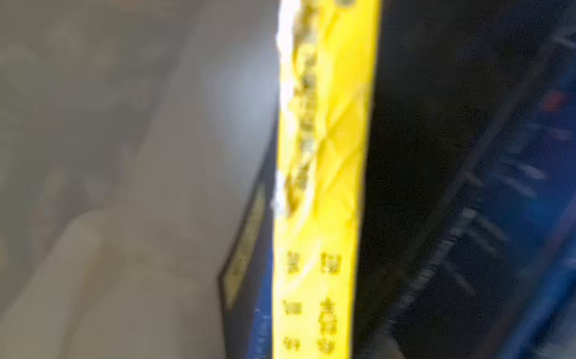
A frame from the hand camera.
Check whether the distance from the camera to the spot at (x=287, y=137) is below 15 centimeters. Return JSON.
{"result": true}
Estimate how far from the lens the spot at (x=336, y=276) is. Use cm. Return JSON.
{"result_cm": 6}
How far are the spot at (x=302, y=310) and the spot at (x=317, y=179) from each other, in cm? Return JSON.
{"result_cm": 2}
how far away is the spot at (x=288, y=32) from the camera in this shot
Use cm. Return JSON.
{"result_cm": 6}
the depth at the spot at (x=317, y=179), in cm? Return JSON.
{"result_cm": 6}
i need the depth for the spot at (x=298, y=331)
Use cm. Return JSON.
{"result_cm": 7}
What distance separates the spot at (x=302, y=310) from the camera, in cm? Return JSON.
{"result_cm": 6}
